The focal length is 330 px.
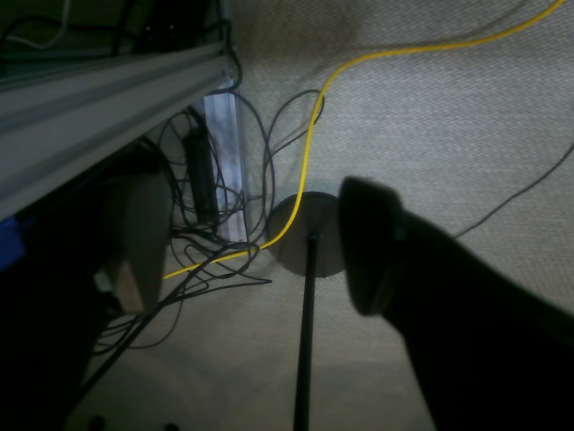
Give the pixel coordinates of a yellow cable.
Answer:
(309,134)

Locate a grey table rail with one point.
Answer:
(18,126)

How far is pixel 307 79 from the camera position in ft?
1.79

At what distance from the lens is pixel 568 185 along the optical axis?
571 mm

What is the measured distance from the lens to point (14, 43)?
57.1 centimetres

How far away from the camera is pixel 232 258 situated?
28.78 inches

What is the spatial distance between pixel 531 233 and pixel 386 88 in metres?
0.36

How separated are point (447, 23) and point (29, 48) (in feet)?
2.39

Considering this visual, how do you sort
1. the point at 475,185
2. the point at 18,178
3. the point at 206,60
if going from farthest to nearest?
the point at 475,185 > the point at 206,60 > the point at 18,178

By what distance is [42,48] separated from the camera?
22.61 inches

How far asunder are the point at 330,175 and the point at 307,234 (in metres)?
0.14

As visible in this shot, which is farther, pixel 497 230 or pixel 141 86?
pixel 497 230

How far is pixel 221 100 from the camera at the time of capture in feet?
1.81

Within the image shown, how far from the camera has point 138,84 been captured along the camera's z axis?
0.919 ft

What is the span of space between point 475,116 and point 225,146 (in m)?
0.41

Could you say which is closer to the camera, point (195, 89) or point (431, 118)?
point (195, 89)

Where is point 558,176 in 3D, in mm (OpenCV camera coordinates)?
(428, -62, 567)

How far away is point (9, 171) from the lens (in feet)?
0.56

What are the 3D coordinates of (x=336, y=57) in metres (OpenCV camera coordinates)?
(0.077, -0.248, 0.528)
